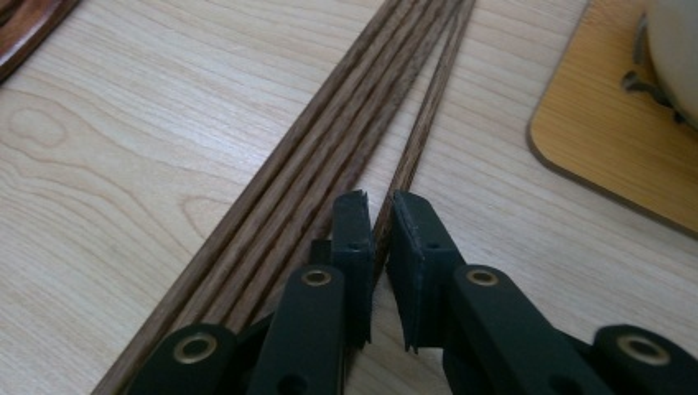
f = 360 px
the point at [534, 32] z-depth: 138 mm
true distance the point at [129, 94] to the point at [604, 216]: 173 mm
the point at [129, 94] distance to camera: 134 mm
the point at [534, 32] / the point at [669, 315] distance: 107 mm
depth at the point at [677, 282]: 108 mm
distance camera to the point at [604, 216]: 115 mm
